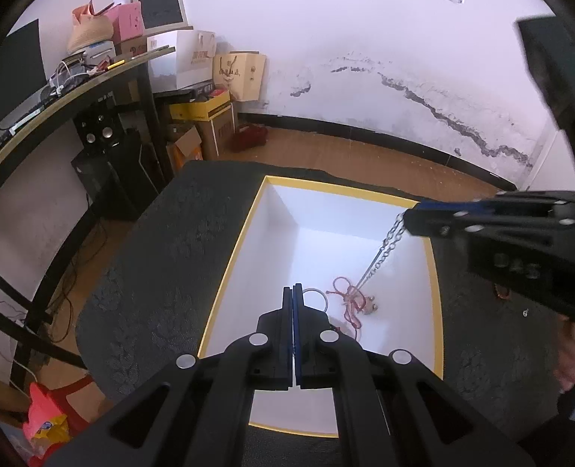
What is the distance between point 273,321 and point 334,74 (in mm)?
1547

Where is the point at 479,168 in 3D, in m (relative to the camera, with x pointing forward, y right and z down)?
(1.295, 1.528, -0.516)

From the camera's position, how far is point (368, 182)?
4.017ft

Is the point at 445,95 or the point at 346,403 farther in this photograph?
the point at 445,95

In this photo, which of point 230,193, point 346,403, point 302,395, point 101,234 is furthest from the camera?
point 101,234

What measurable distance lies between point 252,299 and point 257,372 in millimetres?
255

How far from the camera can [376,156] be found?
1.398 meters

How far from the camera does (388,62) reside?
1023 mm

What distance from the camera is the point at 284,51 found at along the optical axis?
1.123m

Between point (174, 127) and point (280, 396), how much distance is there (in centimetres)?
130.0

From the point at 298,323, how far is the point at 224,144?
1.438m

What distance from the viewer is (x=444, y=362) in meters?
0.251

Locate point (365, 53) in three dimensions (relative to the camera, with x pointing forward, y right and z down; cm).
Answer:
(101.9, 47.1, -109.9)

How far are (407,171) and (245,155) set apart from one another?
104.2 centimetres

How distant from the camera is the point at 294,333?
8.7 centimetres

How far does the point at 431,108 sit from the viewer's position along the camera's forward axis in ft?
3.778

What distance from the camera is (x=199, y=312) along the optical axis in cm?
30.5

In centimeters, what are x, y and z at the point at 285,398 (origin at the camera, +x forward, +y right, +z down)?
(23.3, -0.2, 20.6)

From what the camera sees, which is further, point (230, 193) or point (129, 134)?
point (129, 134)

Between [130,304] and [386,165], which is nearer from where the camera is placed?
[130,304]

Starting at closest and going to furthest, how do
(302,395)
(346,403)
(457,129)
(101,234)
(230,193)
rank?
(346,403)
(302,395)
(230,193)
(101,234)
(457,129)

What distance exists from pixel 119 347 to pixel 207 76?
1.478 meters

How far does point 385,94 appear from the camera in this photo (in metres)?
1.197
